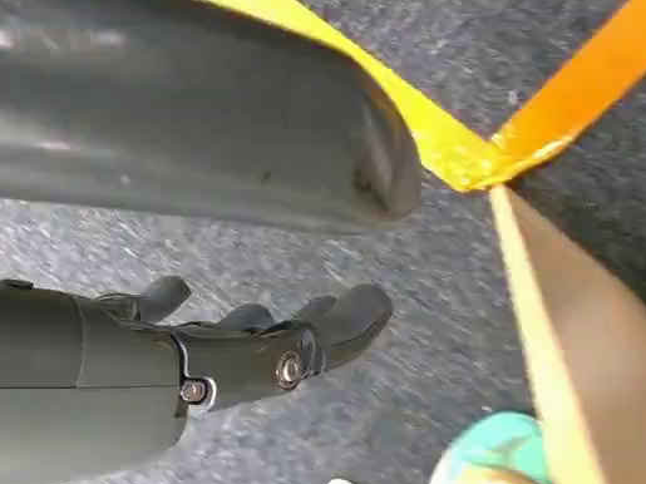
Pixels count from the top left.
1. Tell me which of the spot at pixel column 620, row 199 and the spot at pixel column 600, row 398 is more distant from the lens.
the spot at pixel column 620, row 199
2. What's the z-distance of the spot at pixel column 586, row 479 from the camera? Answer in millimeters.
approx. 191 mm
3. Where along the depth axis is the spot at pixel column 473, row 475, counting from the camera? Answer in millimeters.
approx. 697 mm
4. Which is closer to where the photo was taken from, the spot at pixel column 391, row 352 or the spot at pixel column 555, row 236?
the spot at pixel column 555, row 236
5. Give me the direct distance from the spot at pixel column 391, row 352 to the spot at pixel column 555, row 236. Answer in millimeters.
approx. 268 mm
6. From the camera, how far is the spot at pixel column 581, row 181? Answer in millimeters.
approx. 631 mm
